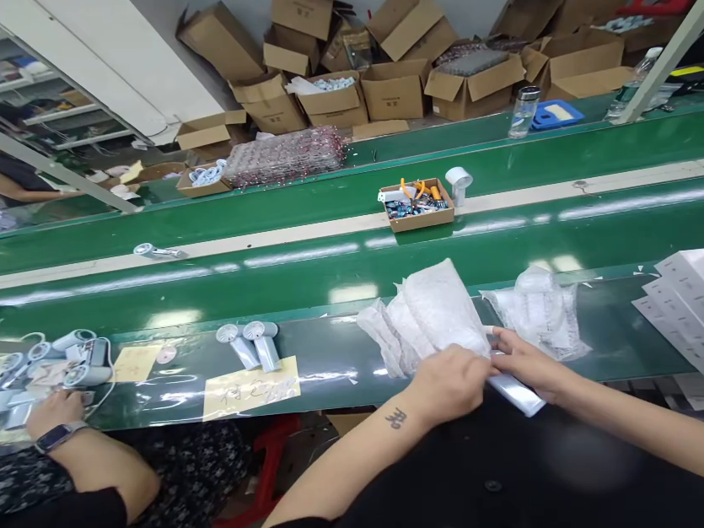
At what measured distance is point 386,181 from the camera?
45.20 inches

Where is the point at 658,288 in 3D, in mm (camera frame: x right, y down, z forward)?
(578, 64, 420)

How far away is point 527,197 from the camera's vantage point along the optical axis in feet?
2.42

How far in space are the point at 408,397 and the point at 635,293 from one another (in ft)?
2.08

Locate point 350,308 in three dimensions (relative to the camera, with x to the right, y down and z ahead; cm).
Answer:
(0.2, 15.0, 68.2)

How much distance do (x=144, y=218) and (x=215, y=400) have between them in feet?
4.28

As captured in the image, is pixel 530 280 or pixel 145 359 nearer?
pixel 530 280

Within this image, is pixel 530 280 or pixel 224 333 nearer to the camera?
pixel 530 280

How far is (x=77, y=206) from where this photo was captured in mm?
1635

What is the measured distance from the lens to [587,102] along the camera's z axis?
2.854 ft

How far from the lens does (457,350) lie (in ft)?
1.04

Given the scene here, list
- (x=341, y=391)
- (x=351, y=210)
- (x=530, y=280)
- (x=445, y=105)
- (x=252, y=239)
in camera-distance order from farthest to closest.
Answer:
(x=445, y=105) > (x=351, y=210) > (x=252, y=239) > (x=341, y=391) > (x=530, y=280)

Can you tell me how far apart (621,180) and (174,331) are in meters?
1.43

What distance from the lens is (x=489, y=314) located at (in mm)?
607

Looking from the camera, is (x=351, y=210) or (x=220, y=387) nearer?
(x=220, y=387)

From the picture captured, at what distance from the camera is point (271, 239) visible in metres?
0.91

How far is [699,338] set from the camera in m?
0.36

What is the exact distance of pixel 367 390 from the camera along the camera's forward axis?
57.4cm

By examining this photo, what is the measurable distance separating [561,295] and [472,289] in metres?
0.20

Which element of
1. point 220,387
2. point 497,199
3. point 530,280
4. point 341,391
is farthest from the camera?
point 497,199

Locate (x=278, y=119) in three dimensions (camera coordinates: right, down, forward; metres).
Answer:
(-0.732, -1.967, 2.790)

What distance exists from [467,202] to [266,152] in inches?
33.73

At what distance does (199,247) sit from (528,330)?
102.0 centimetres
